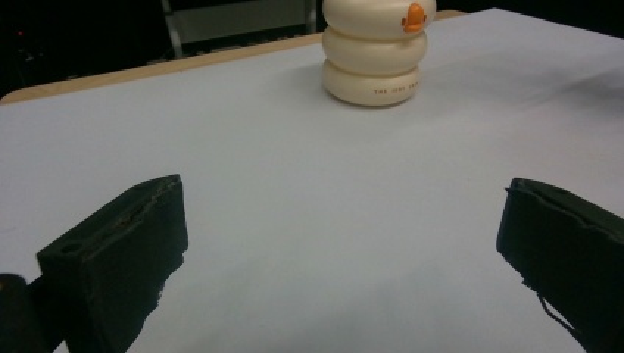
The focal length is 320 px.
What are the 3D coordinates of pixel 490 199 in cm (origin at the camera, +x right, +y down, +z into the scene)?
(12.6, 1.6, 22.2)

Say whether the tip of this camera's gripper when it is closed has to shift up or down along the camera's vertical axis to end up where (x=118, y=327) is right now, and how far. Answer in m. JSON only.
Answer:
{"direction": "down", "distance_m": 0.023}

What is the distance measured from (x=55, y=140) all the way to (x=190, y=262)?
19.7 cm

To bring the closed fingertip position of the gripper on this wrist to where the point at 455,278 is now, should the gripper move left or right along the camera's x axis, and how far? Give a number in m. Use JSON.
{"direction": "right", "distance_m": 0.069}

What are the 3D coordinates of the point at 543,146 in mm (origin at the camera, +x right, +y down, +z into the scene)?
(199, -26, 270)

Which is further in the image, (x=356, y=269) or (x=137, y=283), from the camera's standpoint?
(x=356, y=269)

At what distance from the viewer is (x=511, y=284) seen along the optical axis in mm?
172

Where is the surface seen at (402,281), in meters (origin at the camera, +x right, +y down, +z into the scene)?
(0.050, 0.058, 0.173)

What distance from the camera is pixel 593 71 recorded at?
1.284 feet

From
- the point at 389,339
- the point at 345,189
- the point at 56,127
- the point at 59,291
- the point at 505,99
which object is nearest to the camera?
the point at 59,291

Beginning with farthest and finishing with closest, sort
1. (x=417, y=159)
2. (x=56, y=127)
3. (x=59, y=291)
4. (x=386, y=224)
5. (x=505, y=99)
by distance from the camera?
(x=505, y=99)
(x=56, y=127)
(x=417, y=159)
(x=386, y=224)
(x=59, y=291)

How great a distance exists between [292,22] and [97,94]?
1.602 meters

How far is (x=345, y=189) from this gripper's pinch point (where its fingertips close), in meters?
0.117

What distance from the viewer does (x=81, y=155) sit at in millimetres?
257

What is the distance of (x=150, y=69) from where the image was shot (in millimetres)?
441

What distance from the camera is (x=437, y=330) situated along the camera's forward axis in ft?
0.503

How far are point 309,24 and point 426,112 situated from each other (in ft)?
5.442

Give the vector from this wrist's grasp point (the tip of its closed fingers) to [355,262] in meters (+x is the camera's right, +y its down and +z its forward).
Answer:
(0.015, 0.043, 0.070)

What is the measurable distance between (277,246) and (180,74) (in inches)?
11.38

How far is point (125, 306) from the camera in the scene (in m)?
0.065

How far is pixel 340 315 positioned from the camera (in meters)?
0.159

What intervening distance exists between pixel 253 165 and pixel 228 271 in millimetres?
94

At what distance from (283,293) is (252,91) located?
9.50 inches

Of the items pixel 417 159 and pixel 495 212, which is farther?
pixel 417 159

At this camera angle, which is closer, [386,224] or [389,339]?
[389,339]

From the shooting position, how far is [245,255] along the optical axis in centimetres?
18.6

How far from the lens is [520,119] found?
0.994 ft
